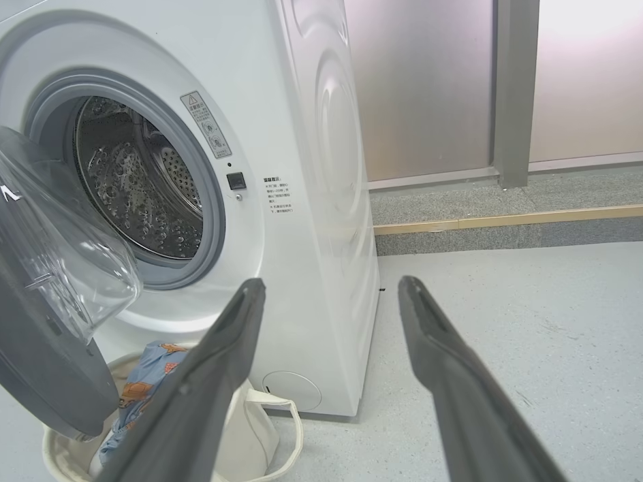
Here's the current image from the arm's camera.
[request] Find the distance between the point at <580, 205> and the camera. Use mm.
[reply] Around 989 millimeters
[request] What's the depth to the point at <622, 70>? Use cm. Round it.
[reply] Around 104 centimeters
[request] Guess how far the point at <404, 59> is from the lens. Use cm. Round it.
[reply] Around 118 centimeters
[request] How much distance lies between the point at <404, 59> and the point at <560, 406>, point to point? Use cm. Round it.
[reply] Around 113 centimeters
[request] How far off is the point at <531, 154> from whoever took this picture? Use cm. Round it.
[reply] Around 123 centimeters
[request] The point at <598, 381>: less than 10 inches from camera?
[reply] No
